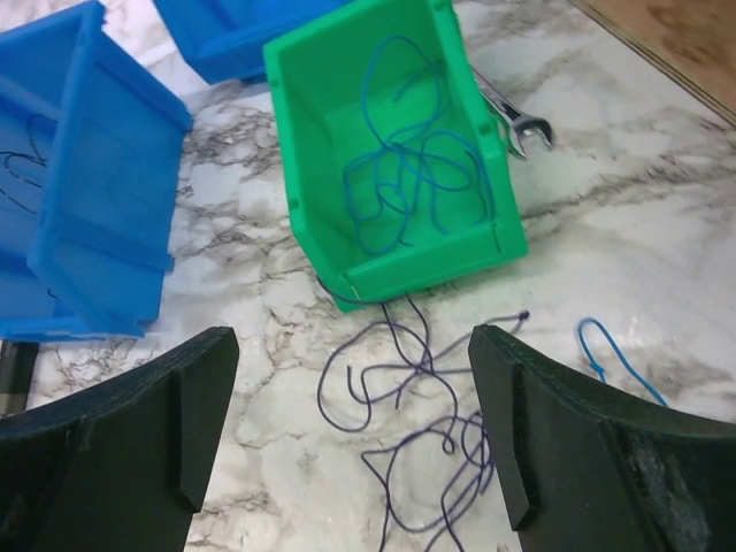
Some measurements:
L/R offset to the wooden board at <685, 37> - Right by 20.1 cm
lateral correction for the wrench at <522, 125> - Right
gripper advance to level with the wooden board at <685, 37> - 20.7 cm
